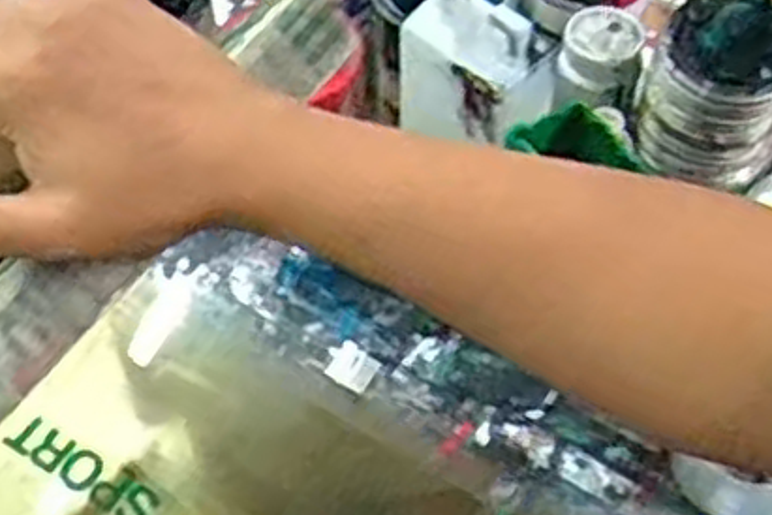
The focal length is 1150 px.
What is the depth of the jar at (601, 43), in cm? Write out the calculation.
Opposite edges: (560, 41), (646, 41)
True size ≈ 6.6 cm
Size in the image = 646 − 560 = 86 px
Depth = focal length × true size ÷ size in the image = 1150 × 6.6 ÷ 86 = 88.3 cm
